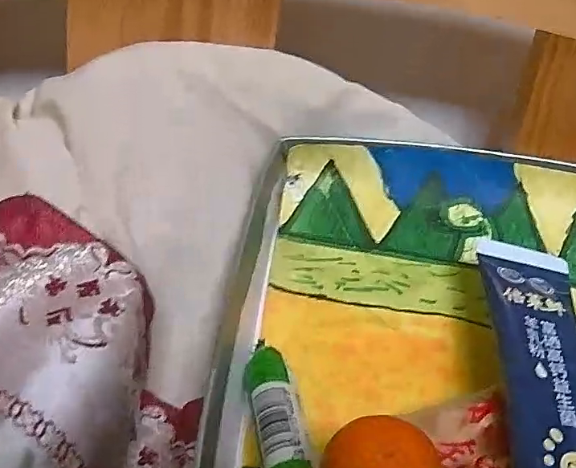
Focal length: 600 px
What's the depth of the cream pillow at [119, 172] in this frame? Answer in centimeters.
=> 24.7 centimeters
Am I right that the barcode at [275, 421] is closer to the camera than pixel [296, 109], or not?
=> yes
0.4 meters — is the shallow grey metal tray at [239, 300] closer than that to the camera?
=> yes
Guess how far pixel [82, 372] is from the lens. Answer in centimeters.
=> 17.3 centimeters
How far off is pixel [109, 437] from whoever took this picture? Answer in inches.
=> 6.8 inches
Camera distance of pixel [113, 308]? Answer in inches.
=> 7.6 inches
